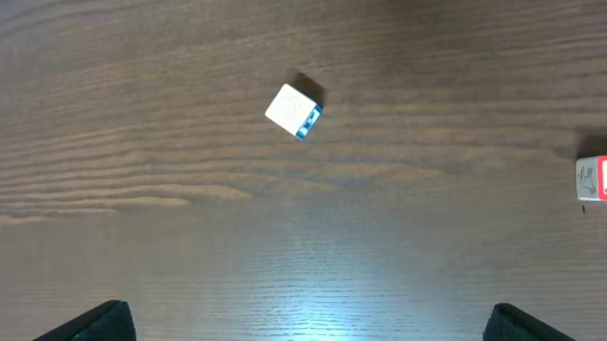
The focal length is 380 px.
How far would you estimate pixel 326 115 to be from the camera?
12.77 inches

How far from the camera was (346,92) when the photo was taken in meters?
0.322

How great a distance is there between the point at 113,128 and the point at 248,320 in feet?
0.724

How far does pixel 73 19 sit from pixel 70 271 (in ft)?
0.819

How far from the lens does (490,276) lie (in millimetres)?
292

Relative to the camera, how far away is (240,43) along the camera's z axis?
344 mm

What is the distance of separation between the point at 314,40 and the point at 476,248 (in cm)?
21.4

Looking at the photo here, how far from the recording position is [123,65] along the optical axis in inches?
14.51

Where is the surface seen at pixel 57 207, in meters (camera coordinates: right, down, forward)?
(-0.245, 0.037, 0.378)

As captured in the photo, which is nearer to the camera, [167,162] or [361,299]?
[361,299]

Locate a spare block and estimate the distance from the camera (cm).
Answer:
(293, 109), 29.9 cm

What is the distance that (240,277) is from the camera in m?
0.334

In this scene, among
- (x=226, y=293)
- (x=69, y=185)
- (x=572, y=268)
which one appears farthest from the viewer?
(x=69, y=185)

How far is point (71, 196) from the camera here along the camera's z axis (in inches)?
14.76

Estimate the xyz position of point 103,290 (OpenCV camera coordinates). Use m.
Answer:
(-0.193, 0.116, 0.363)

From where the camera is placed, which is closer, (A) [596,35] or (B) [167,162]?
(A) [596,35]

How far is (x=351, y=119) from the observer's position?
32.0 cm

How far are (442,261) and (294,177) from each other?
13.8 centimetres
